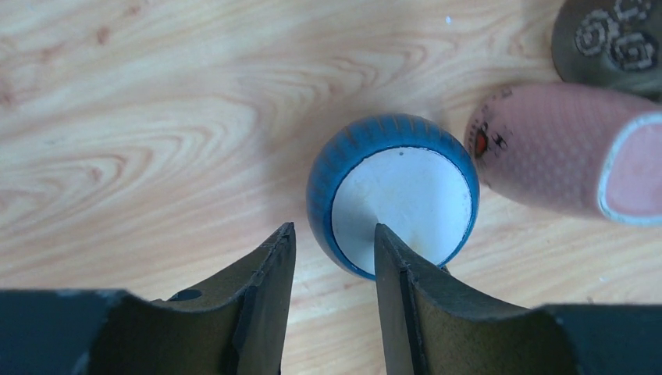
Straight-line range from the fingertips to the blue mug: 3 centimeters.
